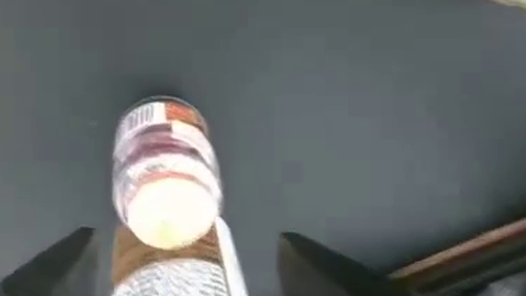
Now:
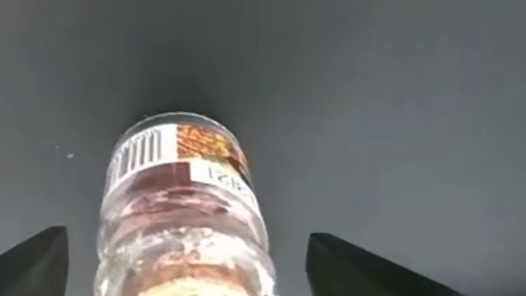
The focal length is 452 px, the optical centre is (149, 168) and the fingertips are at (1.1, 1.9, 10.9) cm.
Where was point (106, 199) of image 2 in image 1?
[117, 147]
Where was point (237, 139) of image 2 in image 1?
[201, 116]
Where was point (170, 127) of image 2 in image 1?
[160, 104]
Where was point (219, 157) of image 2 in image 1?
[190, 123]
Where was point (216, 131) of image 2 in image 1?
[188, 108]
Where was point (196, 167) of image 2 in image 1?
[176, 126]
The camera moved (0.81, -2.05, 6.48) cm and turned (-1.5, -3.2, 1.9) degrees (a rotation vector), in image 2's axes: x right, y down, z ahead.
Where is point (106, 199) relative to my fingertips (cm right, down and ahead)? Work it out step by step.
In image 1: (117, 147)
Lens distortion: small
With the camera's turn undone = (117, 147) rotated by (1.5, 3.2, -1.9) degrees = (141, 136)
Parallax in y = 136 - 199 = -63 px
Pixels from centre = 136 - 168 = -32 px
Depth = (focal length * move down - pixels from centre * move ahead) / parallax = (452 * (-2.05) - (-32) * 6.48) / (-63) = (-926.6 - (-207.36)) / (-63) = -719.24 / (-63) = 11.4 cm
Right of the camera = (x - centre x) * depth / focal length = (106 - 149) * 11.4 / 452 = -1.1 cm
Down from the camera = (y - centre y) * depth / focal length = (199 - 168) * 11.4 / 452 = 0.8 cm
From the fingertips = (right, down, depth) - fingertips = (-1.1, 0.8, 11.4) - (1.1, 1.9, 10.9) = (-2.2, -1.1, 0.5) cm
Between the fingers? maybe
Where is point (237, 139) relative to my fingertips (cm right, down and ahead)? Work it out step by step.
In image 1: (201, 116)
Lens distortion: small
With the camera's turn undone = (201, 116) rotated by (1.5, 3.2, -1.9) degrees = (225, 101)
Parallax in y = 101 - 139 = -38 px
Pixels from centre = 101 - 168 = -67 px
Depth = (focal length * move down - pixels from centre * move ahead) / parallax = (452 * (-2.05) - (-67) * 6.48) / (-38) = (-926.6 - (-434.16)) / (-38) = -492.44 / (-38) = 13.0 cm
Right of the camera = (x - centre x) * depth / focal length = (237 - 149) * 13.0 / 452 = 2.5 cm
Down from the camera = (y - centre y) * depth / focal length = (139 - 168) * 13.0 / 452 = -0.8 cm
From the fingertips = (right, down, depth) - fingertips = (2.5, -0.8, 13.0) - (1.1, 1.9, 10.9) = (1.4, -2.7, 2.1) cm
Between the fingers? no
